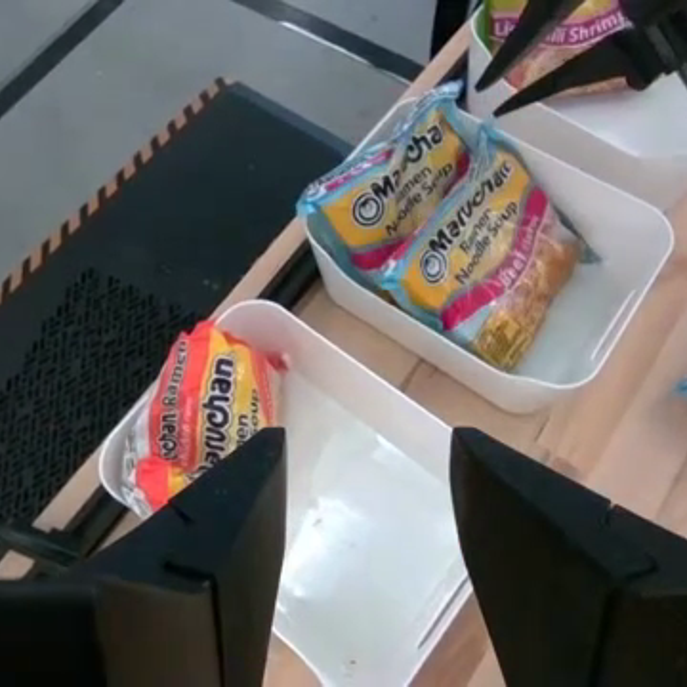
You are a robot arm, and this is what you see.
What direction, left or right, puts the gripper in line with the orange packet located at 203,413? Answer in a sentence. -> With respect to the fingers, the orange packet located at 203,413 is located on the left.
How far off is the orange packet located at 203,413 from whoever took this picture? No need to be exact. Answer in a sentence. -> In this image, the depth of the orange packet located at 203,413 is roughly 33 cm.
